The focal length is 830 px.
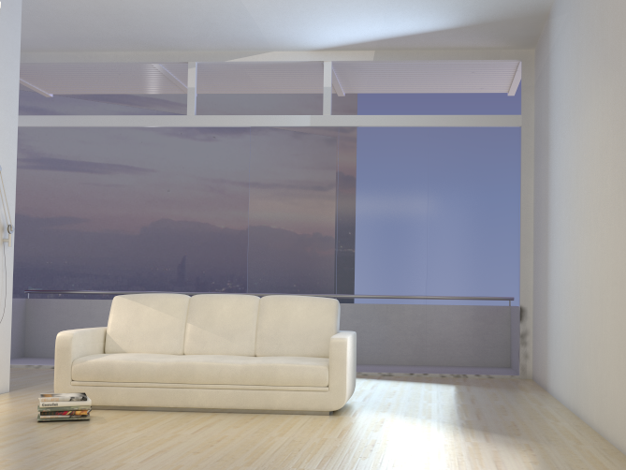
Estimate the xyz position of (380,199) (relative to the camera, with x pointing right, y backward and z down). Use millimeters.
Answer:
(745, -9142, -386)

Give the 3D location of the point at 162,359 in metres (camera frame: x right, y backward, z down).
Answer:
(-1.11, -6.21, 0.92)

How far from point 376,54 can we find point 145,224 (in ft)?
21.2

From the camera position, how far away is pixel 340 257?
9.16 metres

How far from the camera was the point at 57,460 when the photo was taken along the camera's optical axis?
14.0 feet

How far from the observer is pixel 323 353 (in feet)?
21.2

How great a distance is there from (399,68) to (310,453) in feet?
20.0

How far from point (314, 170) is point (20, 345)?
4.45 m

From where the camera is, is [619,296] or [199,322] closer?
[619,296]

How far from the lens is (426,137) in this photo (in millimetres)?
9118

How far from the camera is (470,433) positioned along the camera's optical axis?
203 inches

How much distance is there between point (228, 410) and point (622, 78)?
11.5ft

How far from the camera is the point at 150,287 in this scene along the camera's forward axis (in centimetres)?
1431

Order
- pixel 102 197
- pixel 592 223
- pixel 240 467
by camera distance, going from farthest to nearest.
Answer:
pixel 102 197 > pixel 592 223 > pixel 240 467

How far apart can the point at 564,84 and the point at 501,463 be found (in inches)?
148

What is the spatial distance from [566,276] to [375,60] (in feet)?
12.3

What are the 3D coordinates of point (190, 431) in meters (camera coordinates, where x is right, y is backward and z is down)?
(-0.76, -5.20, 1.22)

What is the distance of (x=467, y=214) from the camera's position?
8988 mm

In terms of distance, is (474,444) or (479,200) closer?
(474,444)

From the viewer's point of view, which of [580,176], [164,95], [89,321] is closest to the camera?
[580,176]

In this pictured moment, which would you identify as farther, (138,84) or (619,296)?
(138,84)

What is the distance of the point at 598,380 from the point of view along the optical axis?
17.1 feet

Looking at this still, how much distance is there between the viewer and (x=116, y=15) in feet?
27.6
